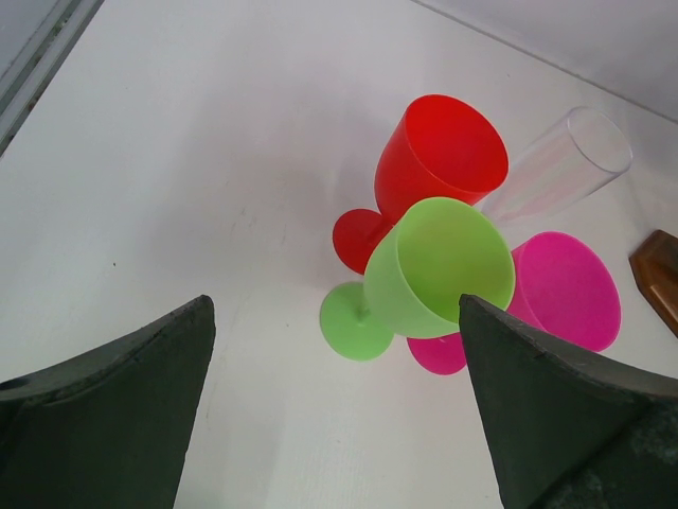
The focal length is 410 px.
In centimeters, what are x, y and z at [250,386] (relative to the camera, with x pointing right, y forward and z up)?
(-7.6, 34.1, -10.9)

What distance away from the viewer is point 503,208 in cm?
32.6

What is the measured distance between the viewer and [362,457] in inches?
13.71

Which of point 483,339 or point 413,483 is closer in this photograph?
point 483,339

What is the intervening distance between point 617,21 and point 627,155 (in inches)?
20.31

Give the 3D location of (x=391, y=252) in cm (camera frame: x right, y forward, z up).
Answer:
(2.8, 23.6, 0.1)

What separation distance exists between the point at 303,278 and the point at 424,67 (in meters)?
0.361

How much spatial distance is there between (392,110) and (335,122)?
8.4cm

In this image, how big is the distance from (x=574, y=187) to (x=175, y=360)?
26.7 centimetres

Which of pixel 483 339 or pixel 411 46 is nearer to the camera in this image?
pixel 483 339

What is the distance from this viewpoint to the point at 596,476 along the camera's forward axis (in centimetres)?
7.1

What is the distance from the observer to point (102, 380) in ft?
0.259

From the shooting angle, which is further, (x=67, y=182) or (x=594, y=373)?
(x=67, y=182)

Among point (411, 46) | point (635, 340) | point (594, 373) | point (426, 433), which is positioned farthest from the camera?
point (411, 46)

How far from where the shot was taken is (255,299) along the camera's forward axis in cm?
37.0

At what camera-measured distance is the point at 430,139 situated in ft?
1.065

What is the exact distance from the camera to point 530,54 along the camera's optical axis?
0.664 meters

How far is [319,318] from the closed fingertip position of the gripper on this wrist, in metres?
0.237

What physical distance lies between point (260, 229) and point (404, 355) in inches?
7.22

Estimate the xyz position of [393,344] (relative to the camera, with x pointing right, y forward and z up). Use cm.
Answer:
(4.9, 39.6, -8.5)

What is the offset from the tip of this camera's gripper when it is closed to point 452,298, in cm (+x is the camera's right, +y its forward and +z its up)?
(8.0, 14.2, -1.2)

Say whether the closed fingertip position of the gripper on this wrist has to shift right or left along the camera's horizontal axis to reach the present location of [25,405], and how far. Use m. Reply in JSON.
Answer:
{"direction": "left", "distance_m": 0.044}

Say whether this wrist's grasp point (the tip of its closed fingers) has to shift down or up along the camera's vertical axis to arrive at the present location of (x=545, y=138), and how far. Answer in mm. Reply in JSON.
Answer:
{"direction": "up", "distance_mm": 99}

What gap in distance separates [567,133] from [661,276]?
0.403m

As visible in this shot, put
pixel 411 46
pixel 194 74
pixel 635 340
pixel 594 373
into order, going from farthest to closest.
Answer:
pixel 411 46, pixel 635 340, pixel 194 74, pixel 594 373

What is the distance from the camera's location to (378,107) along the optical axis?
19.94 inches

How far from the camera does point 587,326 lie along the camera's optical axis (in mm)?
282
